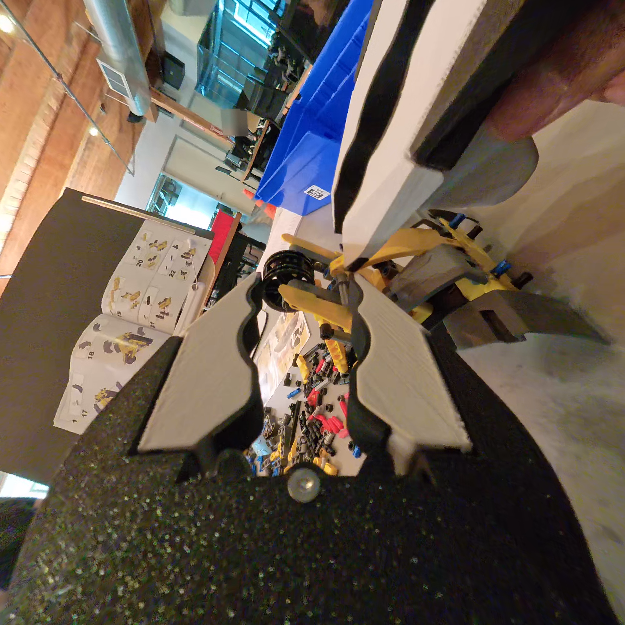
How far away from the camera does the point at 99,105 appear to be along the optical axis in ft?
14.62

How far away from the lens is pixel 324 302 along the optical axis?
0.458 ft

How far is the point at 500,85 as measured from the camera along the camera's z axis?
2.69 inches

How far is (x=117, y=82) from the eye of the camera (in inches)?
154.21

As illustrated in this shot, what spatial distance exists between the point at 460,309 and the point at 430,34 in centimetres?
10.3

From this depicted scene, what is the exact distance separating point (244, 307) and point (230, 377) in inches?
1.36

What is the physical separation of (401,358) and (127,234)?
557mm

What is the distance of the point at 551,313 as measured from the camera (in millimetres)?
123

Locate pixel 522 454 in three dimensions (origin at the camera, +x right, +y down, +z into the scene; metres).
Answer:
(0.045, 0.030, 0.063)

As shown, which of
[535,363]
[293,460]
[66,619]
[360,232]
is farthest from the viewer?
[293,460]

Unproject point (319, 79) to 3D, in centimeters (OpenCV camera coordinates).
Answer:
(1.1, -39.5, 47.0)

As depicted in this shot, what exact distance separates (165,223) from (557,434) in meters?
0.57

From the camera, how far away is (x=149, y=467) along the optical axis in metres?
0.06

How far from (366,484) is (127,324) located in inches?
20.23

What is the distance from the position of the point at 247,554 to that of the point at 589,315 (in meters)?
0.16

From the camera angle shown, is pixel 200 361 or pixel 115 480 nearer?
pixel 115 480

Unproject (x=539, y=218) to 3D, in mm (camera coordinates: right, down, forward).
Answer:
(125, -52, 159)

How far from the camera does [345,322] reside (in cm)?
14.0

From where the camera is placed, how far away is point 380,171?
9.6 centimetres

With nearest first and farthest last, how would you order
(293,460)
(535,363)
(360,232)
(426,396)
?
(426,396) < (360,232) < (535,363) < (293,460)

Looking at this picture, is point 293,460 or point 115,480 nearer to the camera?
point 115,480

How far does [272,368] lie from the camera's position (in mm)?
424

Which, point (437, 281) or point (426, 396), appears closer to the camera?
point (426, 396)
